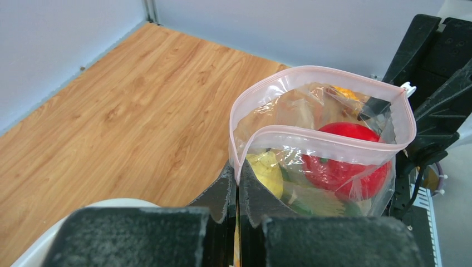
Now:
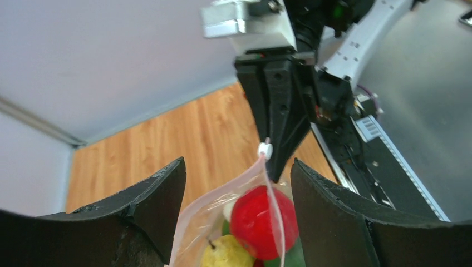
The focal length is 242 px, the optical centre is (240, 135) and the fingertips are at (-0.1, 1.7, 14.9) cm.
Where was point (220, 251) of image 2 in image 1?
[269, 156]
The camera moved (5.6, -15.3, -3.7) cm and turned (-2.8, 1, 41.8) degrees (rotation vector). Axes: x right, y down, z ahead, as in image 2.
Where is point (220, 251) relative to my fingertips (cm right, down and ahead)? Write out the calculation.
In image 1: (269, 156)
Lens distortion: small
With the camera's turn undone = (269, 156) rotated by (2.8, -1, -41.8) degrees = (268, 122)
Disparity in y = 122 - 251 = -129 px
Pixels from centre = 122 - 135 = -13 px
Depth = (focal length · move down - pixels from centre · move ahead) / disparity = (242 · (-15.3) - (-13) · (-3.7)) / (-129) = (-3702.6 - 48.1) / (-129) = -3750.7 / (-129) = 29.1 cm
Right of the camera ≈ -2.4 cm
Down from the camera ≈ 14.1 cm
From the fingertips = (right, down, depth) - fingertips = (-2.4, 14.1, 29.1) - (-0.1, 1.7, 14.9) = (-2.3, 12.4, 14.2) cm
Would the fingertips close on that exact spot? no
